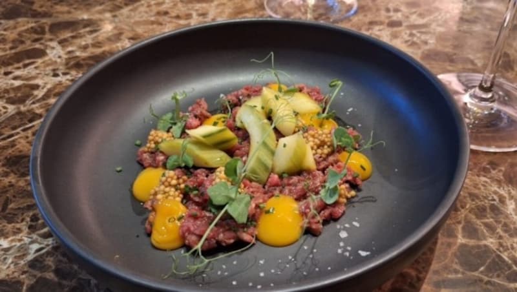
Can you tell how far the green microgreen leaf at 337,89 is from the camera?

19.3in

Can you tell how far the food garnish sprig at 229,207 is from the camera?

15.9in

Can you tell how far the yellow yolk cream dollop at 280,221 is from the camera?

16.2in

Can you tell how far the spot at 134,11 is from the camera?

25.7in

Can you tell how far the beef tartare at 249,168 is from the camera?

16.9in

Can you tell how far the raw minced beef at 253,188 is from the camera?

16.6in

